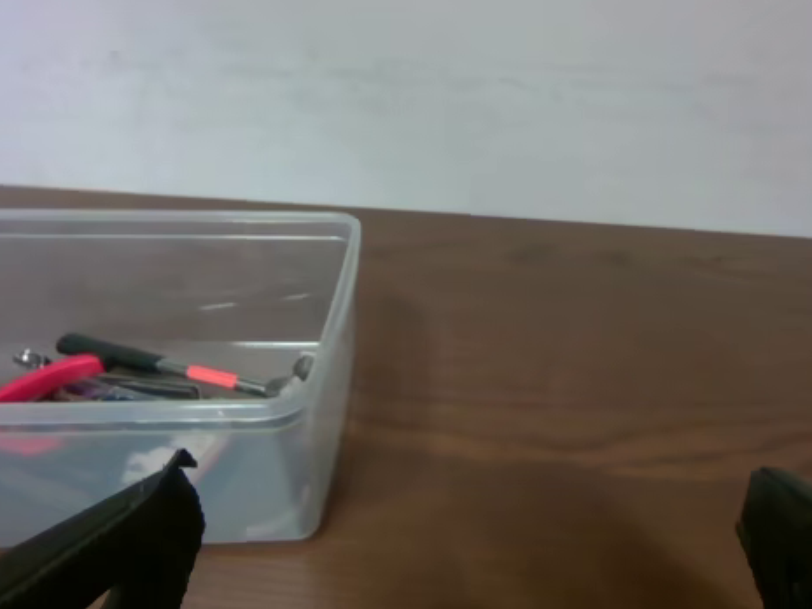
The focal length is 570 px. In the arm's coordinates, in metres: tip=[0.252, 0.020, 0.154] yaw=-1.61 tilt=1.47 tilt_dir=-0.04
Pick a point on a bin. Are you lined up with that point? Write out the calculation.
Bin: pixel (261, 471)
Going straight down, the gripper lands: below the picture
Offset right in the picture: about -0.085 m
Offset up in the picture: about 0.104 m
Picture right, in the arm's axes = (cos(yaw), sin(yaw)) = (cos(-1.61), sin(-1.61)) = (-0.039, -0.999)
Picture up, in the arm's axes = (-sin(yaw), cos(yaw)) = (0.999, -0.039)
Move = offset right * picture right + offset up * picture up = -0.085 * (-0.039, -0.999) + 0.104 * (0.999, -0.039) = (0.107, 0.081) m
New position = tip + move = (0.252, 0.020) + (0.107, 0.081) = (0.359, 0.101) m
Distance to move = sqrt(0.107^2 + 0.081^2) = 0.134 m
Lined up (within 0.02 m)? 0.134 >= 0.02, so no
